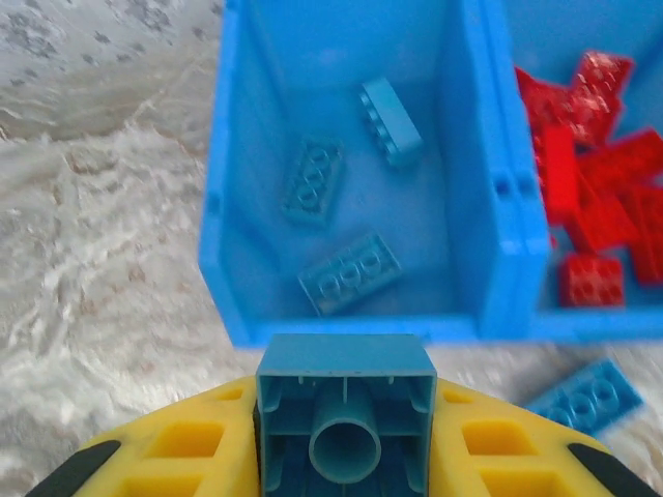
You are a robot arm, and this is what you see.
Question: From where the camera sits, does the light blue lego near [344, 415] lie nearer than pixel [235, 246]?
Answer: yep

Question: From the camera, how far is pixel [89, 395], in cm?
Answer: 29.5

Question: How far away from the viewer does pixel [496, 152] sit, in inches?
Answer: 7.7

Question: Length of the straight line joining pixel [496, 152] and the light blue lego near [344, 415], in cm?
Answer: 16.4

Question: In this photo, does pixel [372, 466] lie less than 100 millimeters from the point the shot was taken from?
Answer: yep

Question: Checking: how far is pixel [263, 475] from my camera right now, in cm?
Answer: 7.1

